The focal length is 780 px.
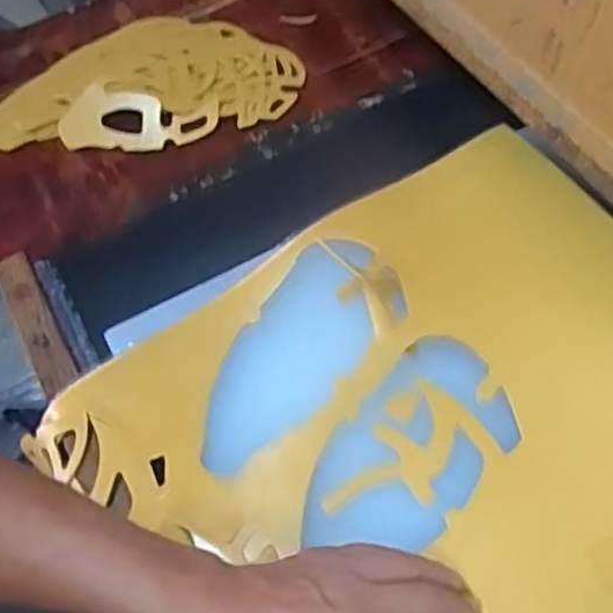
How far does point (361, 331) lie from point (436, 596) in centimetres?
22.5

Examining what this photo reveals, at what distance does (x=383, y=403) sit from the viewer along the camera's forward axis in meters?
0.596

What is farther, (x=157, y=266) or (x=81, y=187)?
(x=81, y=187)

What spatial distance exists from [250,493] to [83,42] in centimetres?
63.4

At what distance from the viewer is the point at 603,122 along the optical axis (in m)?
0.620

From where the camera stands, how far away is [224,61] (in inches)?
34.31

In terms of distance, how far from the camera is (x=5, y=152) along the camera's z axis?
0.850 meters

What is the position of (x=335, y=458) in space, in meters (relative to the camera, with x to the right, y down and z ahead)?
(0.022, 0.114, 0.582)

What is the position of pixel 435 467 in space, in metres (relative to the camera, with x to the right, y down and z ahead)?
(0.095, 0.119, 0.572)

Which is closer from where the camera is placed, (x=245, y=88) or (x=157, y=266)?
(x=157, y=266)

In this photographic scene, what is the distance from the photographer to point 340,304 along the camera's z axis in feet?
2.099

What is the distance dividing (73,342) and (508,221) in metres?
0.410

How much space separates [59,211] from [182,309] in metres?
0.201

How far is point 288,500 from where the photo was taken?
57.2cm

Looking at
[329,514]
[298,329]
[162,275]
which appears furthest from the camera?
[162,275]

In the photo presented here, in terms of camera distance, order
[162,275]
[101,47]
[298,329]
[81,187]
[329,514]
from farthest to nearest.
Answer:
[101,47] → [81,187] → [162,275] → [298,329] → [329,514]

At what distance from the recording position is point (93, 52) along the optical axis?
899mm

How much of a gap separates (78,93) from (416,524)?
23.14 inches

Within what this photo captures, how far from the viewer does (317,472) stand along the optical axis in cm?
57.8

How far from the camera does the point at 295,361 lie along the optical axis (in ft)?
2.044

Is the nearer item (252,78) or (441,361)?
(441,361)

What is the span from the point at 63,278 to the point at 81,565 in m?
0.381

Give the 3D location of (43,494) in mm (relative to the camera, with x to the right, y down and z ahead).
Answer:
(-143, 102, 422)
